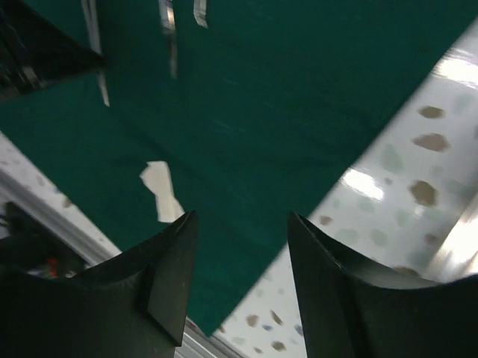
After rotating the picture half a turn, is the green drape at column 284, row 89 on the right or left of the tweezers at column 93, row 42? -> left
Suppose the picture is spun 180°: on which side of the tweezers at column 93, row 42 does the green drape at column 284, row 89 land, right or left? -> left
